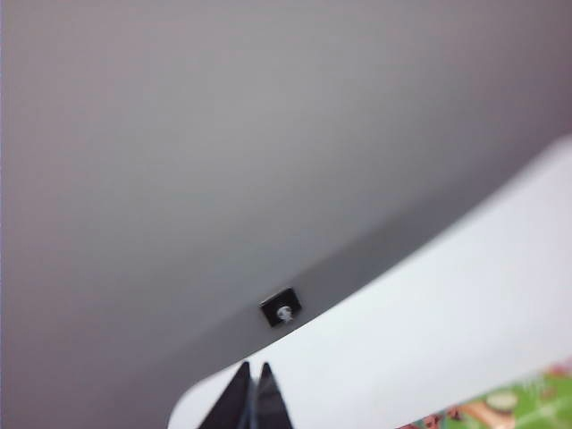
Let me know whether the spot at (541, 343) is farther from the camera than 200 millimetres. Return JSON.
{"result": true}
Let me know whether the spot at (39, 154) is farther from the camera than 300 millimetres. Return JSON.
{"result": true}
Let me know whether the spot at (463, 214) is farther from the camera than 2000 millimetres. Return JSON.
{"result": false}
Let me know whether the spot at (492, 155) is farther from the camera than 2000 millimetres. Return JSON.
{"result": false}
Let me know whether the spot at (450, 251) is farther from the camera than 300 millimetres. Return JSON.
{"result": true}
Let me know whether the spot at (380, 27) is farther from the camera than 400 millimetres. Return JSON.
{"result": true}
